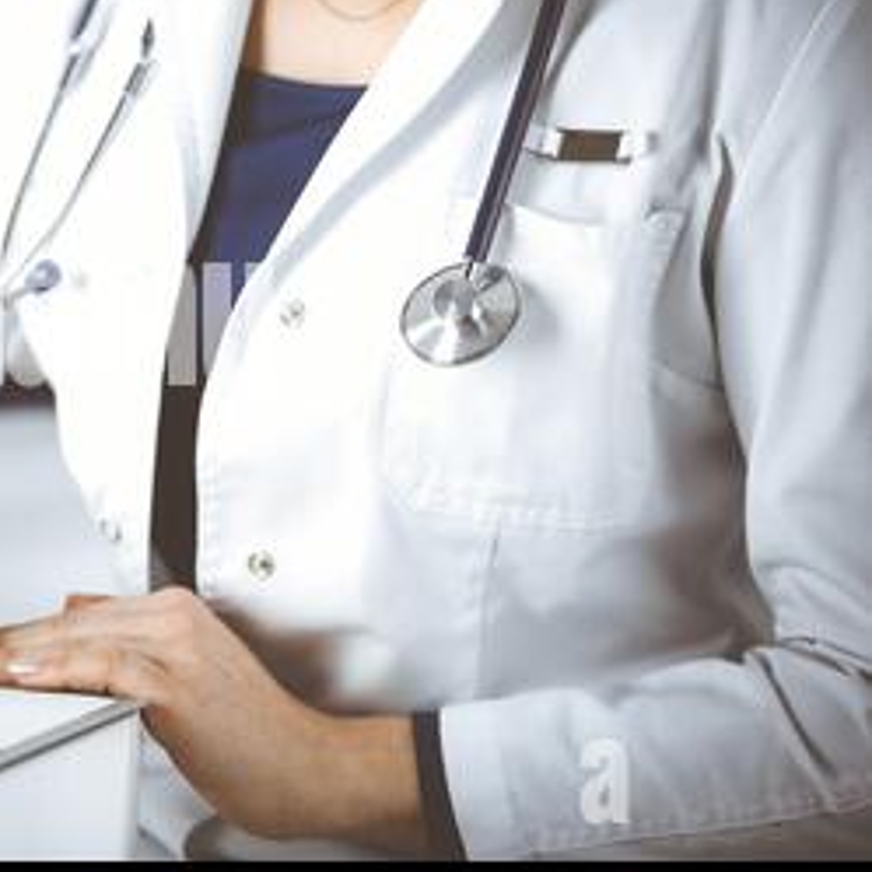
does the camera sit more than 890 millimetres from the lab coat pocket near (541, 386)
yes
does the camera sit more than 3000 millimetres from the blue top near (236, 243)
no
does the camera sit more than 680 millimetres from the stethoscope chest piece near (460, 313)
yes
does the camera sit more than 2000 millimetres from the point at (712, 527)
no
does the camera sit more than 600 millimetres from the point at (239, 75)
yes
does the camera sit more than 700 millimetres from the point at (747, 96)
yes
